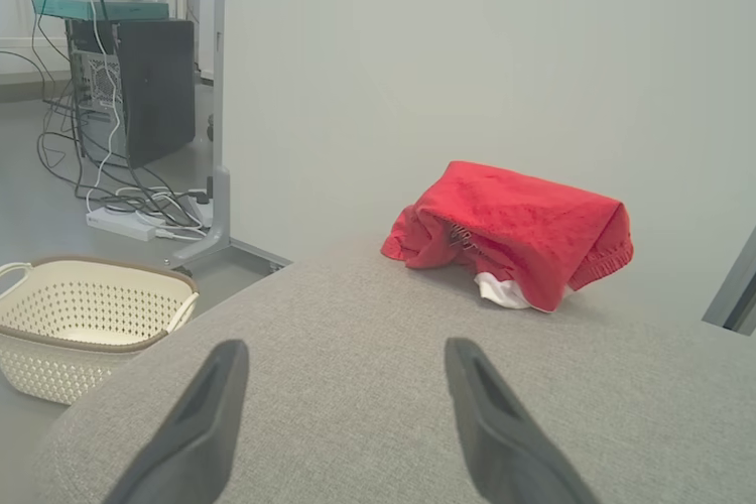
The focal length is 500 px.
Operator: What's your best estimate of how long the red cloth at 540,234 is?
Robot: ~17.8 centimeters
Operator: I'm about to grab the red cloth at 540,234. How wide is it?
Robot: ~9.3 centimeters
